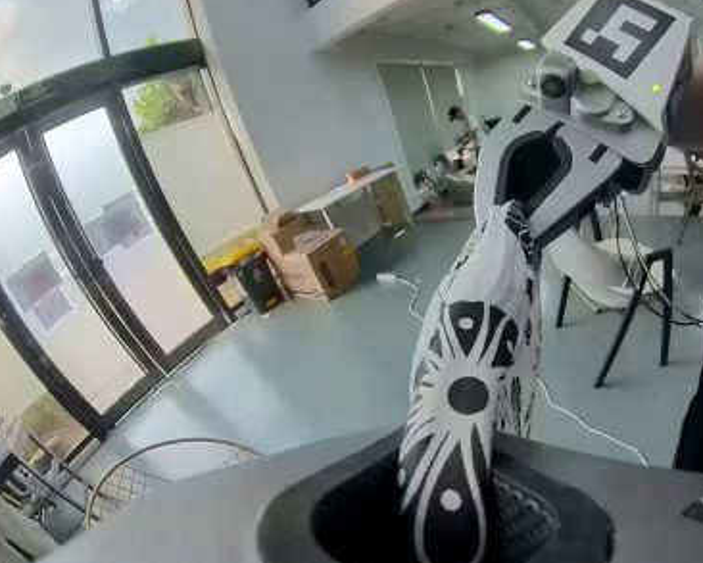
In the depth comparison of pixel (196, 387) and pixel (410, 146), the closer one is pixel (196, 387).
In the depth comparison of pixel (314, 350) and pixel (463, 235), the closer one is pixel (314, 350).
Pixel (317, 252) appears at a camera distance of 2.35 m.
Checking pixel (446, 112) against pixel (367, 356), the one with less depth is pixel (367, 356).
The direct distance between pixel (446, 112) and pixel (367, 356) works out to 5.19 m.
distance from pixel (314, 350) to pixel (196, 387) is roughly 1.01 m
